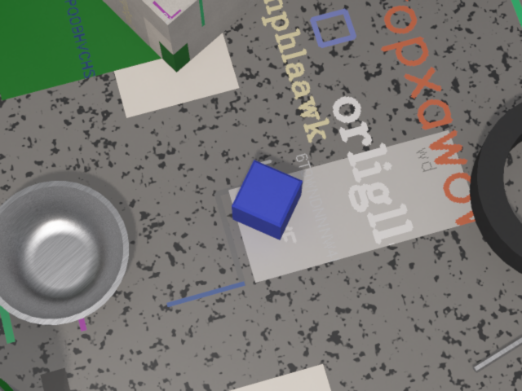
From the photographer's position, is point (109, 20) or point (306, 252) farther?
point (109, 20)

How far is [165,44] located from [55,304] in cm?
15.3

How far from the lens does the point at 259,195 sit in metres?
0.61

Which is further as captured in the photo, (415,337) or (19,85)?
(19,85)

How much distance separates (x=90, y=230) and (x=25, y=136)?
0.07 metres

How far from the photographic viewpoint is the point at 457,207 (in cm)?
63.7

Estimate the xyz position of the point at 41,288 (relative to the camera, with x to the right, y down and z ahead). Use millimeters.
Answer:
(-118, 50, 620)

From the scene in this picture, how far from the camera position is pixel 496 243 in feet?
2.02

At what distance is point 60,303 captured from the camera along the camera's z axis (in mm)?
615

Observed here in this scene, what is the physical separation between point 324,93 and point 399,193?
72mm

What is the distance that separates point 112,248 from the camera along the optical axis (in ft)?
2.03

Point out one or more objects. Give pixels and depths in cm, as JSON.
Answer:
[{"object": "cube", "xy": [267, 199], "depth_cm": 60.9}]

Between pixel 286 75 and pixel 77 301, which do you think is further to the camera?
pixel 286 75

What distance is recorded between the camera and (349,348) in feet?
2.01

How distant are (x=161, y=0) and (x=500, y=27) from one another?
0.20 m

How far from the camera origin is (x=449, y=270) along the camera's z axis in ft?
2.05

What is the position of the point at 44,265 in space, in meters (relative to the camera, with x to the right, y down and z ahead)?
(-0.117, 0.038, 0.624)

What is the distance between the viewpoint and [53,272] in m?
0.62
